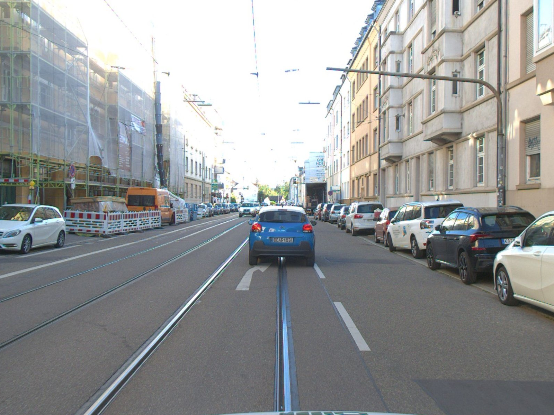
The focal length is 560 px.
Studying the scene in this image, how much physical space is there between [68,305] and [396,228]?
41.8 feet

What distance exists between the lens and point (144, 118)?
4265 cm

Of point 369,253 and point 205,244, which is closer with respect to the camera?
point 369,253

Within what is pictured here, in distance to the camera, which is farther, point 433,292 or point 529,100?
point 529,100

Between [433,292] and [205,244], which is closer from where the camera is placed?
[433,292]

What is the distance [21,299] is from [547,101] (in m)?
13.5

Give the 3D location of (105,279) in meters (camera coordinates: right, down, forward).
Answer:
(-3.58, 1.43, 11.79)

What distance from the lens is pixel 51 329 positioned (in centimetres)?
706

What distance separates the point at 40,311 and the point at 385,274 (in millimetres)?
7713

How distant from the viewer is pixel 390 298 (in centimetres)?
959

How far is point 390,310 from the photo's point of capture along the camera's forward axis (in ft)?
27.6

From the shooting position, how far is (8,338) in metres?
6.56

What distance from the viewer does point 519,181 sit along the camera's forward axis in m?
18.0

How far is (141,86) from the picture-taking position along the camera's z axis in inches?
1638

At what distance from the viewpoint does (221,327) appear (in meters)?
7.03

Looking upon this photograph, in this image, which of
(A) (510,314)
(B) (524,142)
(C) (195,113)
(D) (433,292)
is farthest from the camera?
(C) (195,113)

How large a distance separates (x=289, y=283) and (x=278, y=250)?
8.05ft

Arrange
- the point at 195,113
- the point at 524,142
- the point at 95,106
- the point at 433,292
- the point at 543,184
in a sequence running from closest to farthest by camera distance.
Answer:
the point at 433,292
the point at 543,184
the point at 524,142
the point at 95,106
the point at 195,113

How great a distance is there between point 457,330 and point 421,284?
14.2 feet

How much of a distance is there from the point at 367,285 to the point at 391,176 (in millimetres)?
29018

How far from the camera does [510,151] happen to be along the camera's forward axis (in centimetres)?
1879

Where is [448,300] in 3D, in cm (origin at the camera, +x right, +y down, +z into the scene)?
(290, 150, 935)

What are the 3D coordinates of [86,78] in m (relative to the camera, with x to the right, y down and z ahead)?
(-10.11, -6.54, 29.94)
